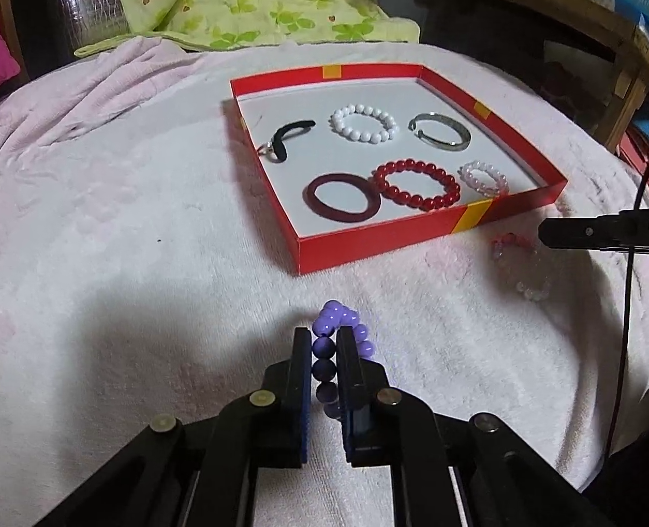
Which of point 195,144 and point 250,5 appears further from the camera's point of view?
point 250,5

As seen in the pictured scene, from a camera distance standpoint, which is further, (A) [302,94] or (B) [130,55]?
(B) [130,55]

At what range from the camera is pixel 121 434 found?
0.417 feet

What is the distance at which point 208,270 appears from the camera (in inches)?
7.66

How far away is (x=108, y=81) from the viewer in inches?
13.68

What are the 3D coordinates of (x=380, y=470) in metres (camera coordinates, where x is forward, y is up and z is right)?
(0.131, -0.102, 0.028)

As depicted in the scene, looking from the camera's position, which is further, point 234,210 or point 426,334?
point 234,210

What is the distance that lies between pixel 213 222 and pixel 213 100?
0.221 m

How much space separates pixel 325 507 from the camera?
0.390 feet

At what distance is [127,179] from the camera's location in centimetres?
24.7

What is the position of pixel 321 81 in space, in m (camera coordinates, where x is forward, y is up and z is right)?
(0.346, 0.224, -0.003)

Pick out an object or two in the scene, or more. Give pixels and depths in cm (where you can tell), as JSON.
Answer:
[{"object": "purple bead bracelet", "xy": [337, 321]}, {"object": "red tray", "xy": [370, 240], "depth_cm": 18.4}, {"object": "pale pink blanket", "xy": [111, 261], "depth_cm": 19.3}]

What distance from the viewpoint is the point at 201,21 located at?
1.810 ft

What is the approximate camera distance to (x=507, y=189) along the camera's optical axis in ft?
0.793

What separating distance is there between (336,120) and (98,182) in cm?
24.1

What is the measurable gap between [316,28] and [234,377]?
2.387 ft

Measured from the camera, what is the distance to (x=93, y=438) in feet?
0.399

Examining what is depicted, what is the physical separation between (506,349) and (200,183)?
0.848ft
